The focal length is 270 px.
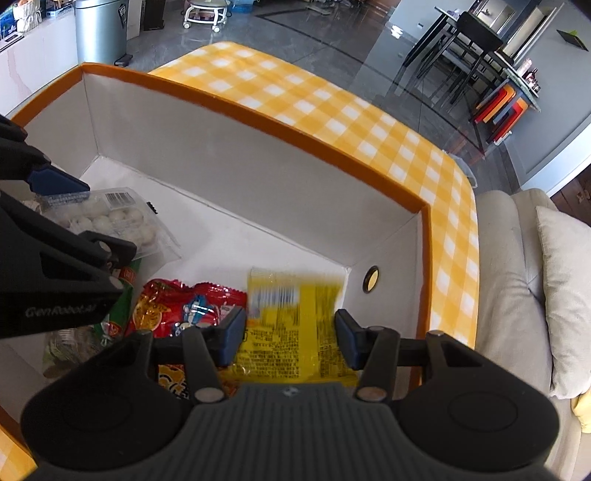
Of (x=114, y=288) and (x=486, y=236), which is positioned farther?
(x=486, y=236)

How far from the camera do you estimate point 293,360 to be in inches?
5.02

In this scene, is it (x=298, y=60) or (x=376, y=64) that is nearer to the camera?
(x=298, y=60)

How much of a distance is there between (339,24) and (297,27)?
2.707 ft

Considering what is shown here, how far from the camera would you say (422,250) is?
0.518 feet

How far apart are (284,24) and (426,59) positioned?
1.576 m

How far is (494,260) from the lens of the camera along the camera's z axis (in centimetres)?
48.2

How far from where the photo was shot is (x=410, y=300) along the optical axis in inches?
5.93

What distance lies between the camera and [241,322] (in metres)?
0.123

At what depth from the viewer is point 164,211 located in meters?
0.228

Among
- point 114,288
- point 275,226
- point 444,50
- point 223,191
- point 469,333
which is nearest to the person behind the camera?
point 114,288

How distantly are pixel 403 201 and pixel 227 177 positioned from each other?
5.20 inches

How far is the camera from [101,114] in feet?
0.583

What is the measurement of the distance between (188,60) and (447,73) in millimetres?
3520

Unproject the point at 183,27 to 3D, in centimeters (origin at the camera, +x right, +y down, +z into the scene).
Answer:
(-65.6, -133.9, 117.3)

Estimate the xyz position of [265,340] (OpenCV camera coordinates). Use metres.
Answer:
(-0.013, 0.045, 0.132)

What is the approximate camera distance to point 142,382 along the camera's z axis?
0.055 metres
